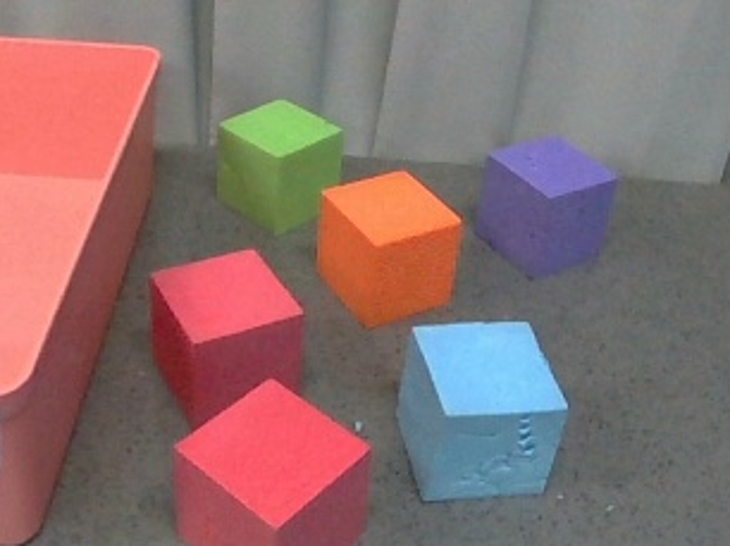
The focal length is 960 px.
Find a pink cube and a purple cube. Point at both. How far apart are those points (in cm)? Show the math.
Pink cube: at (270, 480), depth ≈ 38.0 cm
Purple cube: at (547, 199), depth ≈ 57.8 cm
Difference across the image ≈ 20.2 cm
Depth difference = 57.8 − 38.0 = 19.8 cm
Total distance = √(difference across the image² + depth difference²) = √(20.2² + 19.8²) = 28.3 cm
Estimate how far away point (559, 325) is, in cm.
56.8
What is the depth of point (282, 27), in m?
0.672
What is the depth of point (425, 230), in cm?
53.9
